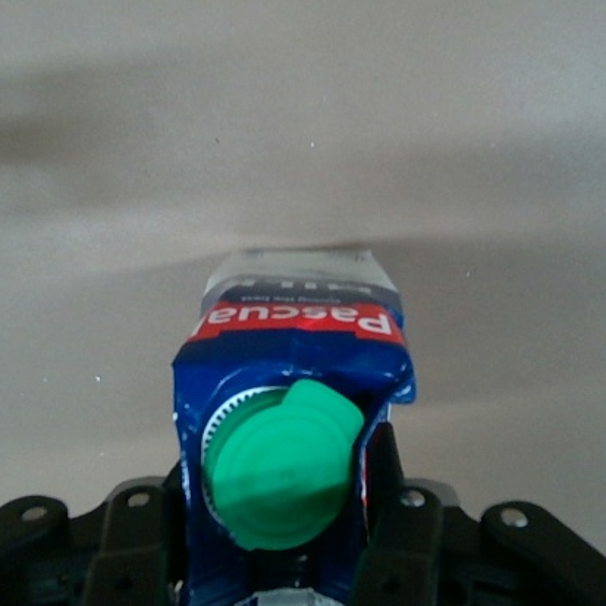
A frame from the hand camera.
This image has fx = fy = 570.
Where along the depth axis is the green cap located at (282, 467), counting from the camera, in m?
0.112 m
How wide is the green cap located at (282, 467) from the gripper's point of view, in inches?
1.2 in
